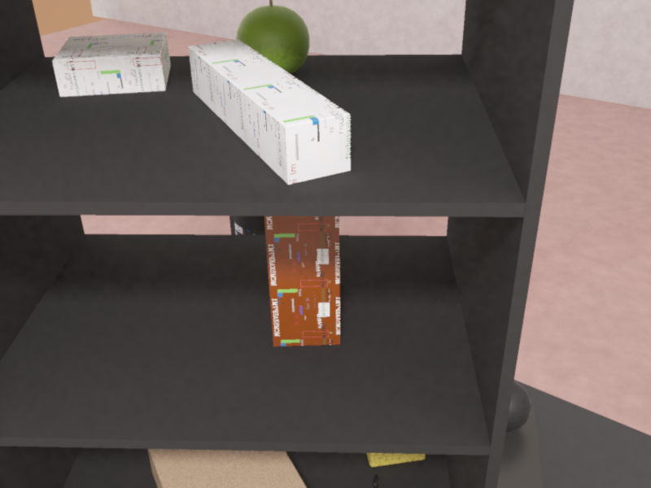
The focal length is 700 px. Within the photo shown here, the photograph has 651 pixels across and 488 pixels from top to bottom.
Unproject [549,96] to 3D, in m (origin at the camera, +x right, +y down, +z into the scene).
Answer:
(0.117, -0.077, 0.367)

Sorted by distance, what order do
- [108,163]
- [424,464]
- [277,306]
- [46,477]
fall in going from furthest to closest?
[424,464] > [46,477] > [277,306] > [108,163]

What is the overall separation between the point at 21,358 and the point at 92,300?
0.295 feet

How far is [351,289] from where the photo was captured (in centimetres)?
67.2

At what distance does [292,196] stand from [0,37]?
0.338m

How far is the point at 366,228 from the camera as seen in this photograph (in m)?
2.717

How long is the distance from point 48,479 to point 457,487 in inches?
15.49

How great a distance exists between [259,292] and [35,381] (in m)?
0.209

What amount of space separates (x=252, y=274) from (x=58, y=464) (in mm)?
273

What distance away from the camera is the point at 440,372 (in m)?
0.569

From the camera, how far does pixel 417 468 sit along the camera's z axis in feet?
2.399

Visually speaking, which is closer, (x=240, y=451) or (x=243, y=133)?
(x=243, y=133)

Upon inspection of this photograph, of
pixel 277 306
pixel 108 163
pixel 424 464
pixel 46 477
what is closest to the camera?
pixel 108 163

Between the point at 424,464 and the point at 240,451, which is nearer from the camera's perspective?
the point at 240,451

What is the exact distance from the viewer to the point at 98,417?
532mm

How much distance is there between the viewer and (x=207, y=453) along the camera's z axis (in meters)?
0.690

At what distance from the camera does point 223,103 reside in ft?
1.658

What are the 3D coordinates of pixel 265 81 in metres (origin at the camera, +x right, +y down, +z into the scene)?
(-0.040, -0.109, 0.475)

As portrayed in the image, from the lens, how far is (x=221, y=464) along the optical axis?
67.9 cm

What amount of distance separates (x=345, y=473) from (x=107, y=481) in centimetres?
24.5

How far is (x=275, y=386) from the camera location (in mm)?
558

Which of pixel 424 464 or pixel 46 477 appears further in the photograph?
pixel 424 464

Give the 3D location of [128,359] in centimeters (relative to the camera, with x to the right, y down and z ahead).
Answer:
(-16.5, 9.6, 59.0)
